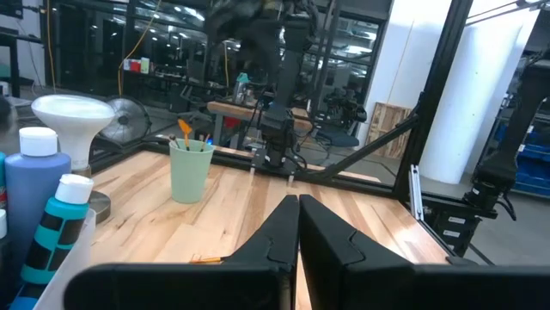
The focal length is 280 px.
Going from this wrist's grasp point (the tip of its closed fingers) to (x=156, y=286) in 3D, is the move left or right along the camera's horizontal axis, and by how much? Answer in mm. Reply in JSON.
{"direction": "left", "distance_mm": 25}

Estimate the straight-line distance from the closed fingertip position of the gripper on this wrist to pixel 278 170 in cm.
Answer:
64.4

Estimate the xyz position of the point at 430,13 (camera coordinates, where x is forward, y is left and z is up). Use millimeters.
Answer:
(4083, -2274, 2135)

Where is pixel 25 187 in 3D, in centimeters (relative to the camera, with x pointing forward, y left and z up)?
(25.0, 22.8, -2.7)

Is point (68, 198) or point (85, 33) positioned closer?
point (68, 198)

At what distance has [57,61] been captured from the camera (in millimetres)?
3801

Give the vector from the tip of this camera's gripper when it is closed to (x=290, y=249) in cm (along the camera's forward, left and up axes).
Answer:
(-4.7, 0.7, -0.2)

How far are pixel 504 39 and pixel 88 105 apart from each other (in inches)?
174.03

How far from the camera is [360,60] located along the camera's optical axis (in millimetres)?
4447

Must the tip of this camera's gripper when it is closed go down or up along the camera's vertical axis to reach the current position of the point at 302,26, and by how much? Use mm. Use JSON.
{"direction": "up", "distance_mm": 329}

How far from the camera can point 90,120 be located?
1.187 feet

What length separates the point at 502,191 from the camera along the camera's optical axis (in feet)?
2.484

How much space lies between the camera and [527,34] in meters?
3.412

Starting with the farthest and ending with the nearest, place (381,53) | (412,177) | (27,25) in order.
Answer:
(381,53) → (27,25) → (412,177)

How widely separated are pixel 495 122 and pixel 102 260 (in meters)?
4.747

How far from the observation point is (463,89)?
3538mm

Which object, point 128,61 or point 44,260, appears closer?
point 44,260

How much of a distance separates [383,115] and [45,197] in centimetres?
480.6

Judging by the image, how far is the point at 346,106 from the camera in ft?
6.613

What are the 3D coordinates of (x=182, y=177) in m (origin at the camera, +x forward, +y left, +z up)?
(0.506, 0.171, -0.037)

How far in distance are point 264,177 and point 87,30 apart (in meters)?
4.330

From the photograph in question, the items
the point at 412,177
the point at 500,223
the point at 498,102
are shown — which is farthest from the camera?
the point at 498,102

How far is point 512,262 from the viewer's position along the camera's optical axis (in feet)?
7.361

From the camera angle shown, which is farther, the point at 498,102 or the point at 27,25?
the point at 498,102

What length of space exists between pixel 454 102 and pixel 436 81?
3.505 metres

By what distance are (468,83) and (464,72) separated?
152 mm

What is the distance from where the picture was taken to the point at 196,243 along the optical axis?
1.363ft
